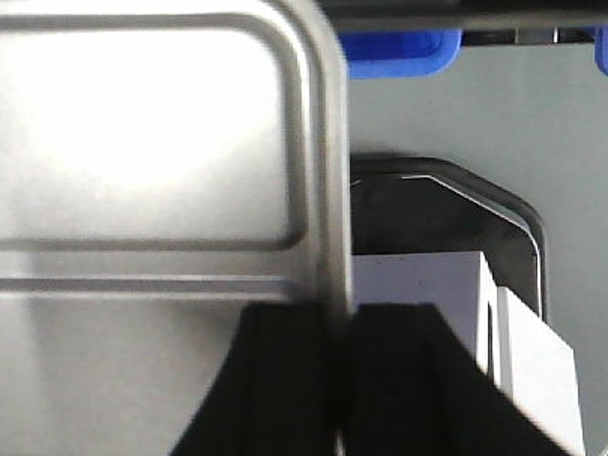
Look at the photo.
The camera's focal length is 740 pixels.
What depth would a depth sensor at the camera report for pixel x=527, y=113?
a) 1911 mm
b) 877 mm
b
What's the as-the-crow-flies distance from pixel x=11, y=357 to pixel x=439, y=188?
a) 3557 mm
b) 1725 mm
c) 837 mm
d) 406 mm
c
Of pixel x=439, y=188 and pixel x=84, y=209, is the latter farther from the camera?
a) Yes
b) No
b
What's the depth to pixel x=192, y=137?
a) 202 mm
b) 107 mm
b
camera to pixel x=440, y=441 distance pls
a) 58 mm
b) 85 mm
b
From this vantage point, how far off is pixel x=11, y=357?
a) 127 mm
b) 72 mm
a
